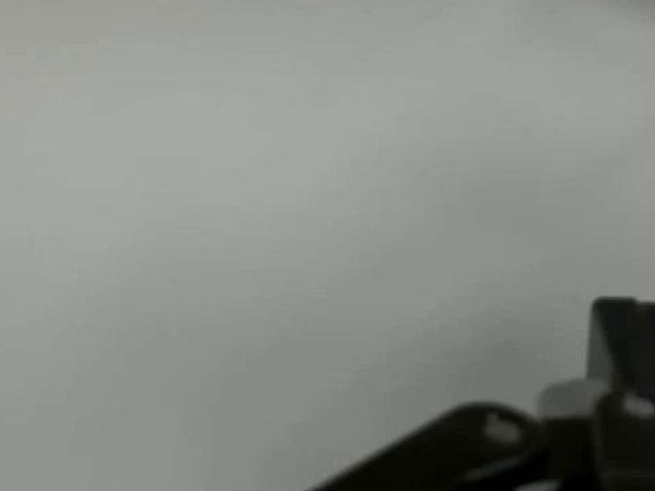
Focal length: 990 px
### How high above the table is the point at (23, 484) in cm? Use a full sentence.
Measured up from the table, the point at (23, 484) is at 0.0 cm.

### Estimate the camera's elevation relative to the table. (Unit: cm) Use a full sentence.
The camera is 30.3 cm above the table.

